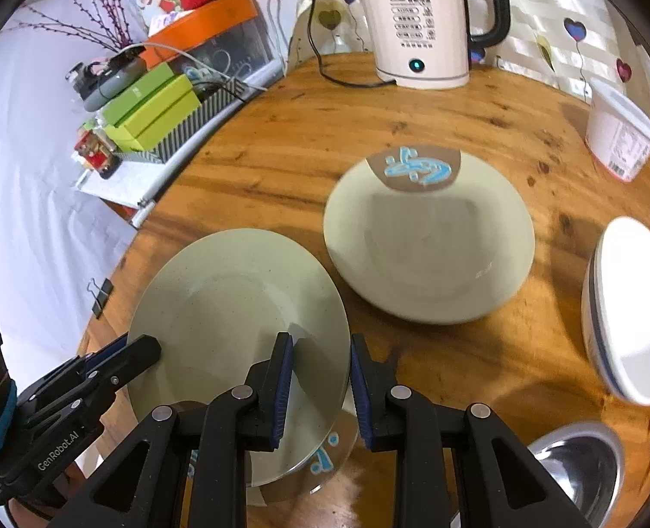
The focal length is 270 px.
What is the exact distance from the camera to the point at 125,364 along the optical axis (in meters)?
0.112

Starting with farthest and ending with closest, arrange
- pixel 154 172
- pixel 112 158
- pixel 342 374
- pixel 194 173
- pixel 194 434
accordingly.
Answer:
1. pixel 112 158
2. pixel 154 172
3. pixel 194 173
4. pixel 342 374
5. pixel 194 434

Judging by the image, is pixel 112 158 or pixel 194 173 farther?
pixel 112 158

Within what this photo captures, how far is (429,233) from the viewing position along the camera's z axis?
173 millimetres

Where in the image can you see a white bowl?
(624,320)

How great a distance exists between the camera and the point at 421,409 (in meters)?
0.068

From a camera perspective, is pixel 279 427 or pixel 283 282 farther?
pixel 283 282

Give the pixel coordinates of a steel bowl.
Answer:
(576, 468)

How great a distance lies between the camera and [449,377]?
133 millimetres

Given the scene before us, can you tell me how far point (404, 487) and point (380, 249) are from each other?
0.483ft

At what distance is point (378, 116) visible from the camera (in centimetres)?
26.6

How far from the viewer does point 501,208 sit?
0.158 m

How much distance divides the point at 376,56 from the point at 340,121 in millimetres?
144

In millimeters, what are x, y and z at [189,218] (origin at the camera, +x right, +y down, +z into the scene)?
(-149, -52, 263)

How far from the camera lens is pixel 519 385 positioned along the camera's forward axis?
116mm

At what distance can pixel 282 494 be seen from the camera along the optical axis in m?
0.110

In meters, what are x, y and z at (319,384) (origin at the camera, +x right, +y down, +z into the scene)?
(-0.002, 0.054, 0.110)

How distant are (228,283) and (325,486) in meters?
0.139

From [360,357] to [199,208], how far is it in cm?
24.7
